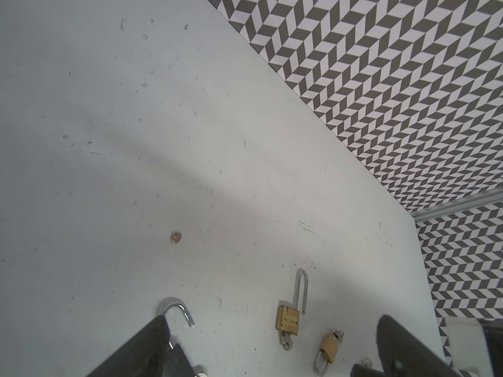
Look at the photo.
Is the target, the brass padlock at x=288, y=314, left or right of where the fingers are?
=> right
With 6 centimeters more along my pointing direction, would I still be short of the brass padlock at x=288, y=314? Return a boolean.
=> true
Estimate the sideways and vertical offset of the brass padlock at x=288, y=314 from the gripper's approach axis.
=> 2.4 centimeters to the right, then 13.7 centimeters down
